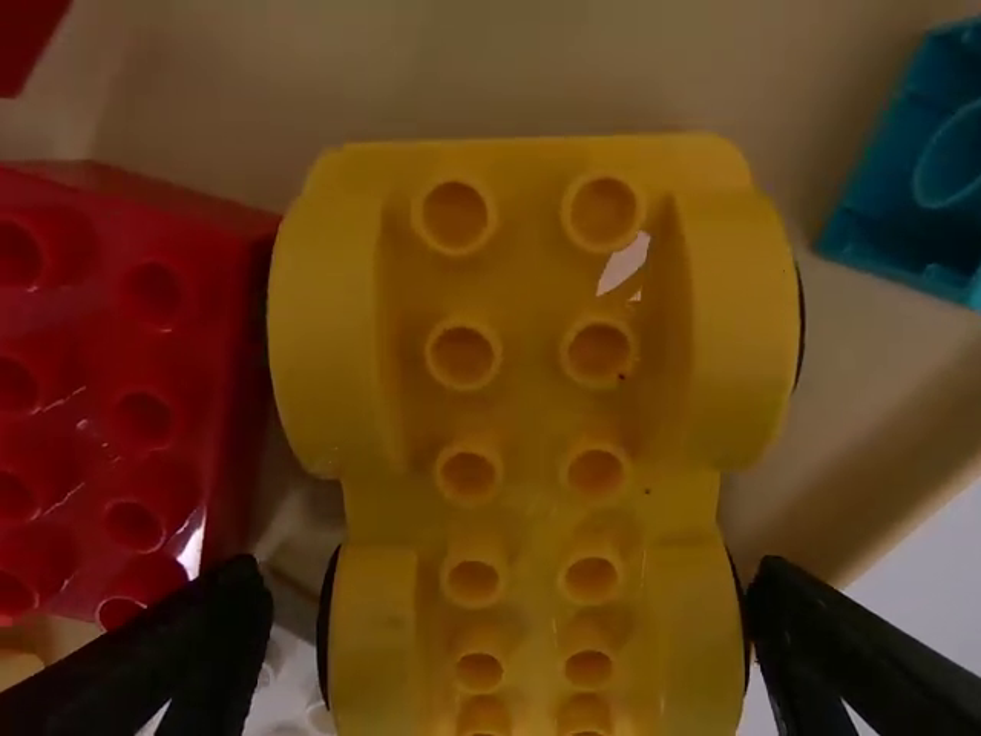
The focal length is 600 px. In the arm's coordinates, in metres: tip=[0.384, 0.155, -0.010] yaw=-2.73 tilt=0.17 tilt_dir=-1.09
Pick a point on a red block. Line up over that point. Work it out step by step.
Red block: at (131, 391)
Spot straight below the gripper: (506, 591)
Error right in the image ≈ -0.046 m
Error up in the image ≈ 0.037 m
Image right, in the arm's axes = (cos(yaw), sin(yaw)) = (cos(-2.73), sin(-2.73)) = (-0.916, -0.400)
Image up, in the arm's axes = (-sin(yaw), cos(yaw)) = (0.400, -0.916)
Move = error right × image right + error up × image up = -0.046 × (-0.916, -0.400) + 0.037 × (0.400, -0.916) = (0.057, -0.015) m
Target = tip + move = (0.384, 0.155) + (0.057, -0.015) = (0.441, 0.140) m
Length of the move = √(0.057² + (-0.015)²) = 0.059 m
Lined up before the move (within 0.02 m)? 0.059 ≥ 0.02, so no
